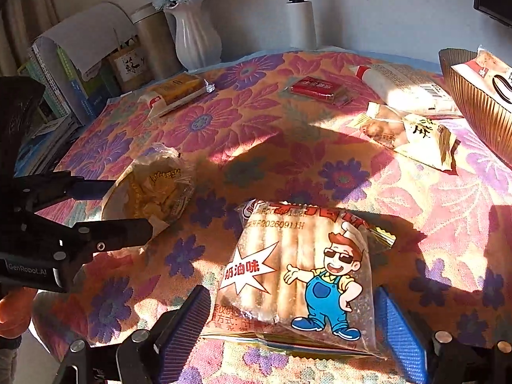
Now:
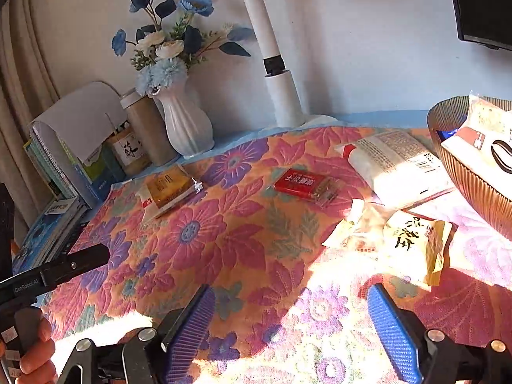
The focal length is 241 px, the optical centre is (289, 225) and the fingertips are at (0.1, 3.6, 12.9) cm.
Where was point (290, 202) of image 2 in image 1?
[307, 101]
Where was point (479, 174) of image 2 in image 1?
[485, 91]
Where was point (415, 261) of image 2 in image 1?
[430, 148]
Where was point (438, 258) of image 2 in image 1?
[447, 154]
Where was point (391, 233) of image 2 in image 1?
[408, 123]
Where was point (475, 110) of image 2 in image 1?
[481, 54]
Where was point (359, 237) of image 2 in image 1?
[378, 125]
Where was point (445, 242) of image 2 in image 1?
[451, 147]
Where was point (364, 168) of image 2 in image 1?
[378, 84]
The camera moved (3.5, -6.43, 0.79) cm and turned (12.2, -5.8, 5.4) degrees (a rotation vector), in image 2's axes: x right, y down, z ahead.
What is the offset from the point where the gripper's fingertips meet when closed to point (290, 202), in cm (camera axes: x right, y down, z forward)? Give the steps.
In image 1: (307, 101)
Lens distortion: too large to triangulate
Depth by eye: about 26.8 cm
Right of the camera = (x - centre x) * depth / focal length = (290 - 289) * 26.8 / 241 = 0.1 cm
Down from the camera = (y - centre y) * depth / focal length = (202 - 225) * 26.8 / 241 = -2.6 cm
Offset = (right, down, depth) - fingertips = (0.1, -2.6, 26.8) - (0.1, 3.6, 12.9) = (0.0, -6.2, 13.9) cm
Would the fingertips close on that exact spot? no
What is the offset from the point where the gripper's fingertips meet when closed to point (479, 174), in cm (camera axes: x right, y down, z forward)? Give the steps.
In image 1: (485, 91)
Lens distortion: too large to triangulate
Depth by eye: about 12.5 cm
Right of the camera: about 13.1 cm
Down from the camera: about -3.5 cm
Offset = (right, down, depth) - fingertips = (13.1, -3.5, 12.5) - (0.1, 3.6, 12.9) = (13.0, -7.1, -0.4) cm
Would the fingertips close on that exact spot? no
